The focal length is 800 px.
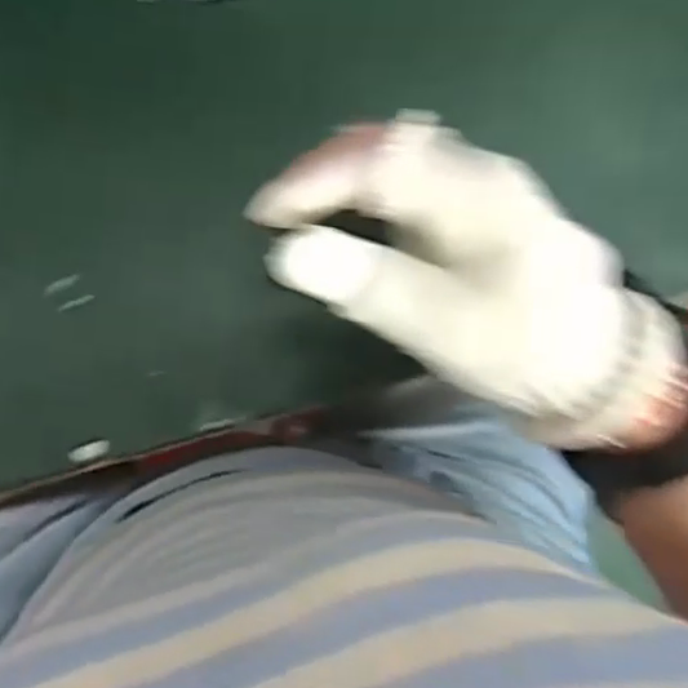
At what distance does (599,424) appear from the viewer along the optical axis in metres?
0.292

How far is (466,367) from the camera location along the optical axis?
0.915 ft

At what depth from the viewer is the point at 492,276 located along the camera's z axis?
0.273 m

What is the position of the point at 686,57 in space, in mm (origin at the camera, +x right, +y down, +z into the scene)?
(185, -161, 468)

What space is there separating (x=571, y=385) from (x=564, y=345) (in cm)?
1.5

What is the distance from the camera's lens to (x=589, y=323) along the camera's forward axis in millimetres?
282

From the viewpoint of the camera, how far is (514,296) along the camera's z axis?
0.899 ft

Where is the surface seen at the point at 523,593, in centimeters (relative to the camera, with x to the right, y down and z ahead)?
(5.0, 7.2, 24.9)

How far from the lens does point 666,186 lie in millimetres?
484

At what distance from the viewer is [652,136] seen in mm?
487

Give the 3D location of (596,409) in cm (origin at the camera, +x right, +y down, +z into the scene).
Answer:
(8.3, 2.1, 28.9)

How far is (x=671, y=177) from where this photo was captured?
48.1 centimetres

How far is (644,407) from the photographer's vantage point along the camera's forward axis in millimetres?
290

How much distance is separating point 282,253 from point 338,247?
19 millimetres
